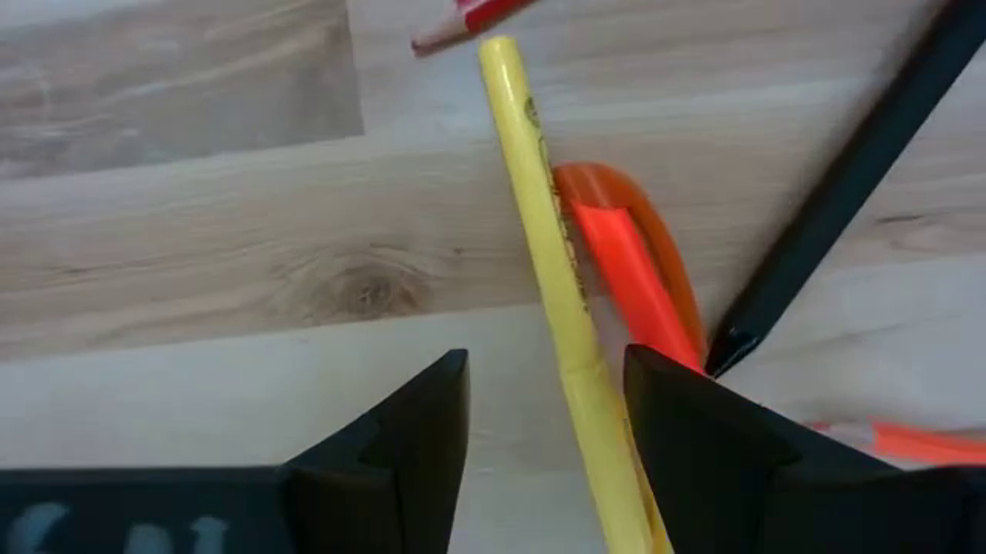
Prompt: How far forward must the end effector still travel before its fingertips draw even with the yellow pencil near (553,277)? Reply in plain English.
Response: The approach depth from the fingertips to the yellow pencil near (553,277) is about 1.0 cm.

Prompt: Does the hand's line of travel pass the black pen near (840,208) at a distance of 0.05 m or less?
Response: no

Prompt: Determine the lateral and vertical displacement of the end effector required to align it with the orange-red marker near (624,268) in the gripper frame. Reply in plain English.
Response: In the gripper's own frame, pointing the fingers straight at the orange-red marker near (624,268) calls for a shift of 1.8 cm to the right and 2.0 cm up.

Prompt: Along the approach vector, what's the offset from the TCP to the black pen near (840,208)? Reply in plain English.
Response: Along the gripper's pointing direction, the black pen near (840,208) lies ahead of the fingertips by 1.5 cm.

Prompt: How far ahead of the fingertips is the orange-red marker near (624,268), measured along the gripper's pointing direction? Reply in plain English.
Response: Along where the gripper points, the separation between its tips and the orange-red marker near (624,268) is 1.0 cm.

